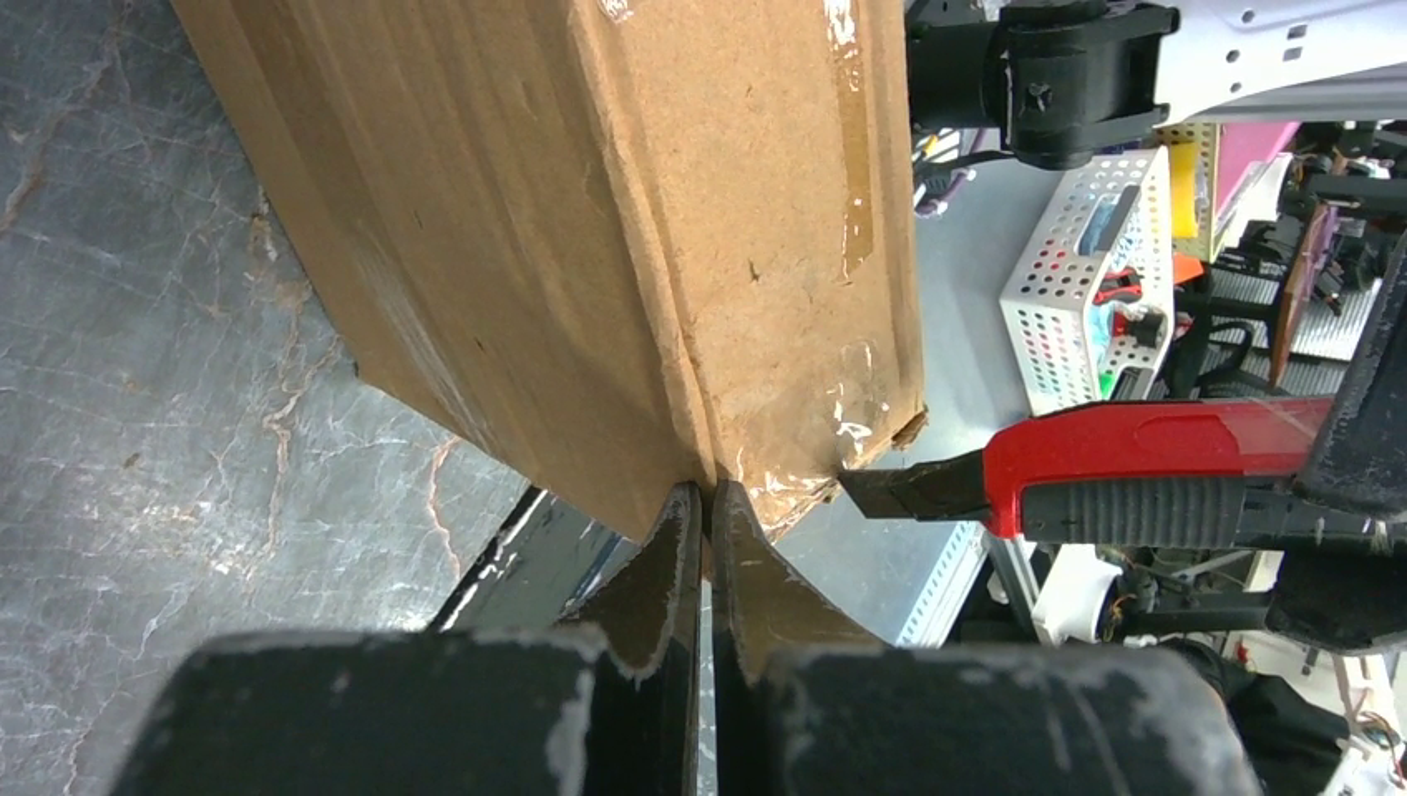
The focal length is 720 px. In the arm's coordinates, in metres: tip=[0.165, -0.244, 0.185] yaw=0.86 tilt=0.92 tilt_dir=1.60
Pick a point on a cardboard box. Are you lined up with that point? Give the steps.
Cardboard box: pixel (588, 186)
Where the gripper would land, going straight down: (380, 346)
Offset right in the image ≈ -0.029 m, ignoring height (the point only appears right of the landing spot because of the viewpoint)
Offset up in the image ≈ 0.061 m
Image right, in the arm's axes = (cos(yaw), sin(yaw)) = (cos(0.86), sin(0.86)) = (0.652, 0.758)
Image up, in the arm's axes = (-sin(yaw), cos(yaw)) = (-0.758, 0.652)
Move = offset right * image right + offset up * image up = -0.029 * (0.652, 0.758) + 0.061 * (-0.758, 0.652) = (-0.065, 0.018) m
Target = tip + move = (0.165, -0.244) + (-0.065, 0.018) = (0.100, -0.226) m
Distance to move = sqrt((-0.065)^2 + 0.018^2) = 0.067 m
Lined up (within 0.02 m)? 0.067 >= 0.02, so no
